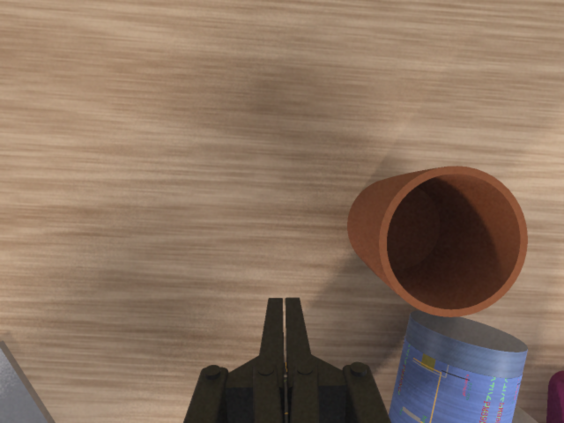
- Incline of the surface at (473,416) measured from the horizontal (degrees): 8
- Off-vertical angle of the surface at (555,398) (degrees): 0
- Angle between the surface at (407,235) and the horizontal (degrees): 0
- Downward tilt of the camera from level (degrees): 86
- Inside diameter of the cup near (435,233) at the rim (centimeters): 6.6
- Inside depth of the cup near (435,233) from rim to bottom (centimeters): 8.4
